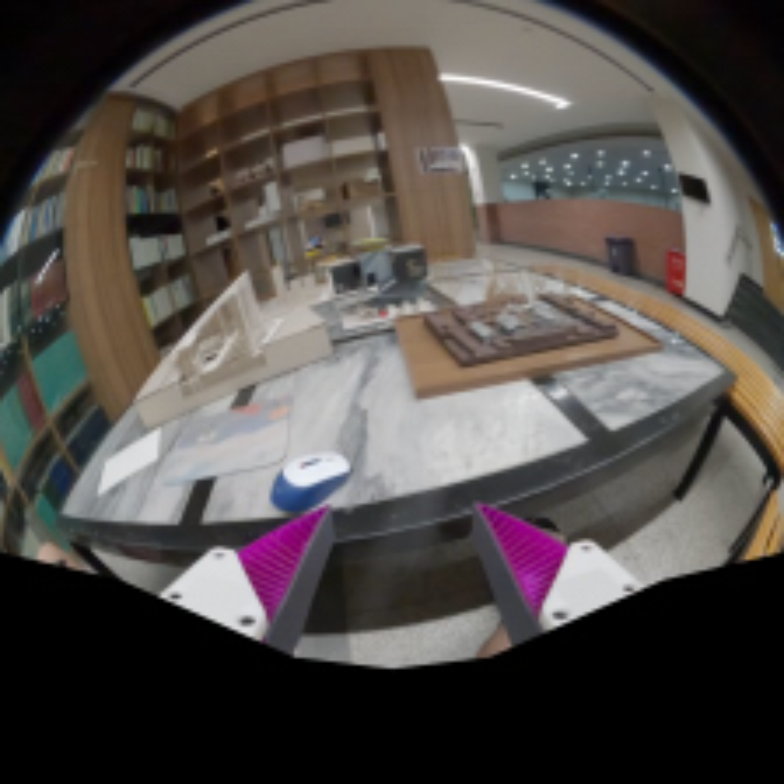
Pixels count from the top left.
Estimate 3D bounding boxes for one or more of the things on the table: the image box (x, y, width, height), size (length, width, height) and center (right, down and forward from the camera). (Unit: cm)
1. blue and white computer mouse: [270, 452, 80, 59], [10.1, 4.8, 3.4], [-10.0, 11.4, 35.7] cm

